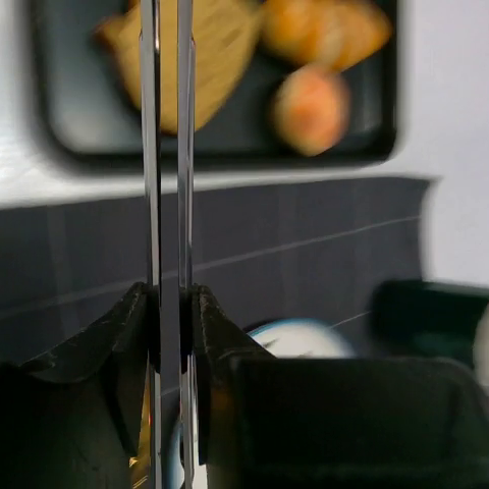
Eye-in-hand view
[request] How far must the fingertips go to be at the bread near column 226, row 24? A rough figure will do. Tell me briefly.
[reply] Roughly 9 inches.
